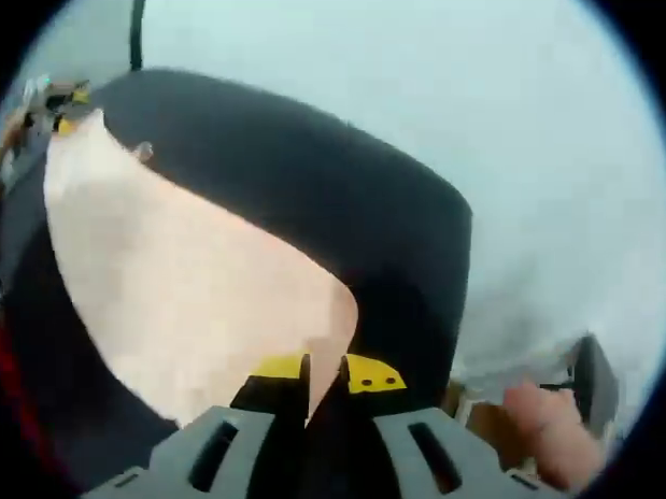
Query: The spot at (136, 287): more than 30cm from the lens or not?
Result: No.
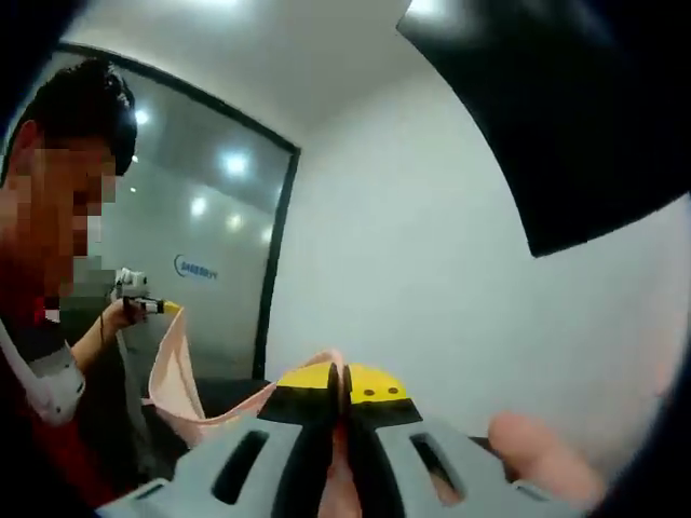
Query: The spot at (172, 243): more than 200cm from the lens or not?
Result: No.
